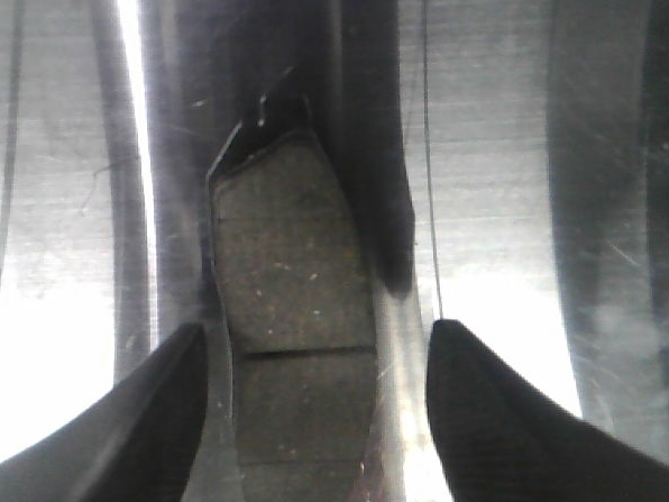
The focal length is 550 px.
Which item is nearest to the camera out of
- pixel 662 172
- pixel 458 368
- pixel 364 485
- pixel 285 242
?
pixel 458 368

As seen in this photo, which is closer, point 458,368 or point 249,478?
point 458,368

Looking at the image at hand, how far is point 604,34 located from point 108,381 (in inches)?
6.02

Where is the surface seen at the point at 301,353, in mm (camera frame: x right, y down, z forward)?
(-8, 24, 133)

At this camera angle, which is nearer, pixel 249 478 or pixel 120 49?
pixel 120 49

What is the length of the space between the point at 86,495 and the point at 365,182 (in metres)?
0.094

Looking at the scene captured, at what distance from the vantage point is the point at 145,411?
0.267 ft

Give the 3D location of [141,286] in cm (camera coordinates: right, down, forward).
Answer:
(-4.9, 0.9, 14.2)

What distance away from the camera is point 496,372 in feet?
0.320

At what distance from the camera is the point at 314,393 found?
0.138m

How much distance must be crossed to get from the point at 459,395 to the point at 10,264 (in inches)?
4.35

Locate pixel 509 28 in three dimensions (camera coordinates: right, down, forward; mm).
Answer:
(41, -52, 129)

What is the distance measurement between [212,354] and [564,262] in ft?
0.318

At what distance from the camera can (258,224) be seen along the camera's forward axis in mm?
123

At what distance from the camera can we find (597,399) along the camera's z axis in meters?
0.165

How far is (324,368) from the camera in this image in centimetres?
13.5

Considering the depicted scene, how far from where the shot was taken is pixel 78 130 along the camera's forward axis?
5.04 inches

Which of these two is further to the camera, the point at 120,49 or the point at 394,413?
the point at 394,413

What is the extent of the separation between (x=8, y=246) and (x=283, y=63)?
0.081 metres

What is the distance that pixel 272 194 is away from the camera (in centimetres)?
12.2

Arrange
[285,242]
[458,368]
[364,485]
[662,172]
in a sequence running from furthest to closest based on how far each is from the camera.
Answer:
[364,485] → [662,172] → [285,242] → [458,368]

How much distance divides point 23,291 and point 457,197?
0.112 meters

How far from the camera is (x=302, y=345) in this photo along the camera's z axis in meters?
0.133
